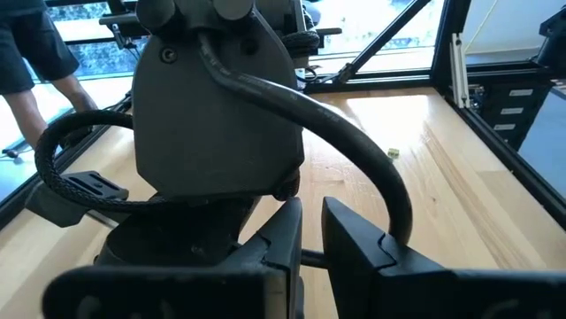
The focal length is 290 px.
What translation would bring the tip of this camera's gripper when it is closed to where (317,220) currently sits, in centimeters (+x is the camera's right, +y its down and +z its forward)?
(3.0, 5.5, 25.4)

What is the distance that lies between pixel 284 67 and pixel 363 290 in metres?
0.079

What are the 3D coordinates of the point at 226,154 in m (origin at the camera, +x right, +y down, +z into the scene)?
(-0.022, -0.003, 0.107)

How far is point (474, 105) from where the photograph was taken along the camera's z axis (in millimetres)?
658

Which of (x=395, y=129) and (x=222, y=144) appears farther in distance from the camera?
(x=395, y=129)

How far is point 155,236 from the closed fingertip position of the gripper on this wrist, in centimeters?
7.7

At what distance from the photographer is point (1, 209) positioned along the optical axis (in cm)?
40.5

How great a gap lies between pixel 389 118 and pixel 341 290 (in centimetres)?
51.5

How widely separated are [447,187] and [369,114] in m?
0.222

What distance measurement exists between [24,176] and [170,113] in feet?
1.876

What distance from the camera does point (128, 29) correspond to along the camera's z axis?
0.946 metres

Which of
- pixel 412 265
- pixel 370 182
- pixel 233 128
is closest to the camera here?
pixel 412 265

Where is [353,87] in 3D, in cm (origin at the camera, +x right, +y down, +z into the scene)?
(15.3, -16.9, 64.7)

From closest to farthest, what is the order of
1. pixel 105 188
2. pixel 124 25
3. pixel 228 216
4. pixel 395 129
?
1. pixel 228 216
2. pixel 105 188
3. pixel 395 129
4. pixel 124 25

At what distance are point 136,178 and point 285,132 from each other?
1.429 feet

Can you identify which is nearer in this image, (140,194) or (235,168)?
(235,168)

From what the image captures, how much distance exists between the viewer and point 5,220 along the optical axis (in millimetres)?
402

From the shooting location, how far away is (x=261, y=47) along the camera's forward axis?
0.107m

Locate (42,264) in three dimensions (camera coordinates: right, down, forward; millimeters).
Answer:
(-291, 123, 340)

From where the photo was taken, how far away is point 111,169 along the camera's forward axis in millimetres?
489

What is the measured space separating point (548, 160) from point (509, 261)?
5.523 ft

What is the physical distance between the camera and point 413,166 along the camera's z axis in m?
0.433

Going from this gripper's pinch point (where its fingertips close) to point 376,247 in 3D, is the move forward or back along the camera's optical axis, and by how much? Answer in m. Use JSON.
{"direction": "back", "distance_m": 0.042}

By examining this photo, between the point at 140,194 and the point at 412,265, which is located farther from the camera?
the point at 140,194

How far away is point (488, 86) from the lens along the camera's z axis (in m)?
0.627

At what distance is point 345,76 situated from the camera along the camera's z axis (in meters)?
0.633

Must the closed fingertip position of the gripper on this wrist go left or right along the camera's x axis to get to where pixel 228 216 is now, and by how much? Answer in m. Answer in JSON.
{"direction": "left", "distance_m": 0.041}
